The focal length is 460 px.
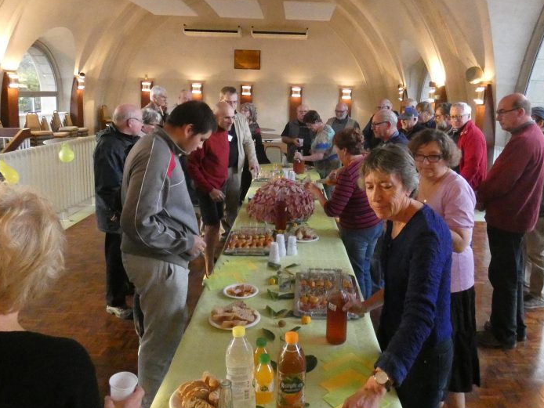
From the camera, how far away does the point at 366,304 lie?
2.15m

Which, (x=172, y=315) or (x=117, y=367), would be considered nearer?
(x=172, y=315)

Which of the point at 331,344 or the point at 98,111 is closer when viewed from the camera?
the point at 331,344

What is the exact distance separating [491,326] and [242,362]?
2872mm

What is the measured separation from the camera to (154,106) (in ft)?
19.7

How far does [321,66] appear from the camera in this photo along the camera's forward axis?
1515 centimetres

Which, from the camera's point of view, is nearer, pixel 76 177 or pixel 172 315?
pixel 172 315

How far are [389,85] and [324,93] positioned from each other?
237cm

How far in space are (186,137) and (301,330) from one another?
3.80 feet

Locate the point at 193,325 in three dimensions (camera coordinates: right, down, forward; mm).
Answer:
(-341, 527, 2110)

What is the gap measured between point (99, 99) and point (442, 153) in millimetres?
13945

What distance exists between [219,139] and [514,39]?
5.40 meters

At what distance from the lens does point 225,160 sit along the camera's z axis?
15.1 ft

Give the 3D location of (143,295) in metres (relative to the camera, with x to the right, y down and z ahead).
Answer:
(-0.69, 0.49, 2.61)

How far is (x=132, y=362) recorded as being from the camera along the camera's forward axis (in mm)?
3436

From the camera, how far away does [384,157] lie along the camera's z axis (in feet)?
5.65

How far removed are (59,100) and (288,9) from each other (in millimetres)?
8664

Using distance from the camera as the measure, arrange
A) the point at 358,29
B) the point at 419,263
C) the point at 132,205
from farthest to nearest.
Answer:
the point at 358,29
the point at 132,205
the point at 419,263

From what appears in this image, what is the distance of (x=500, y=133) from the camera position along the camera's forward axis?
25.3ft

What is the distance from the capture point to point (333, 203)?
3.28m

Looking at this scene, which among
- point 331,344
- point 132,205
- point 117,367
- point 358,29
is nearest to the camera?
point 331,344

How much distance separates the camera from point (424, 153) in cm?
243

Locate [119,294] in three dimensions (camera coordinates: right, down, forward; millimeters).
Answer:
(-1292, 763, 4119)
